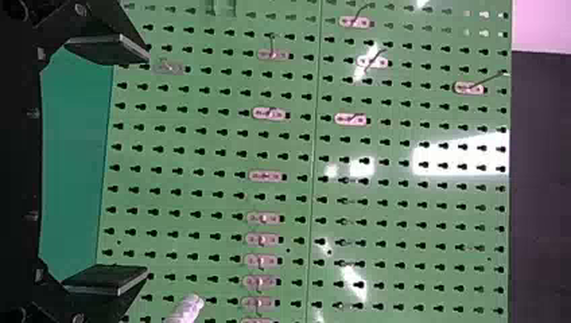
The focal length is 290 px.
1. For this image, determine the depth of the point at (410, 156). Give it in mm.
722 millimeters, roughly.
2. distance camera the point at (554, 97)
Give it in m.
0.806 meters or so.
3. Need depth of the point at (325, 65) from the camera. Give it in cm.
72.6 centimeters, roughly.
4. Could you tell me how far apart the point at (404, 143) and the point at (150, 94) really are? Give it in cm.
Somewhere around 64.3 centimeters.
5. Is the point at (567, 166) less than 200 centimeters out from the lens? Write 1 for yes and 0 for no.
1
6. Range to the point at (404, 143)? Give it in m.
Somewhere near 0.735 meters.
